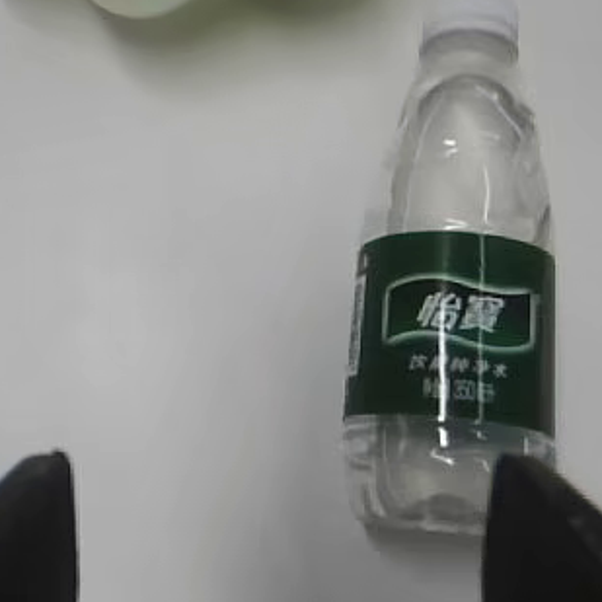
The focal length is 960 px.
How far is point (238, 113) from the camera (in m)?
0.35
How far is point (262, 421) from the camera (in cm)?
30.6
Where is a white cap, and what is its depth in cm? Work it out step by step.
Position in the image: (486, 10)
Edge pixels: (427, 17), (517, 17)
Size in the image = 517 - 427 = 90 px
Physical size ≈ 2.9 cm
Distance from the camera = focal length × physical size / size in the image = 960 × 2.9 / 90 = 30.9 cm
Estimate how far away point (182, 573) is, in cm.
29.1
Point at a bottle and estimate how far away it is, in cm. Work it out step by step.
Position in the image: (452, 330)
Edge pixels: (359, 264), (554, 264)
Size in the image = 554 - 359 = 195 px
Physical size ≈ 5.5 cm
Distance from the camera = focal length × physical size / size in the image = 960 × 5.5 / 195 = 27.1 cm
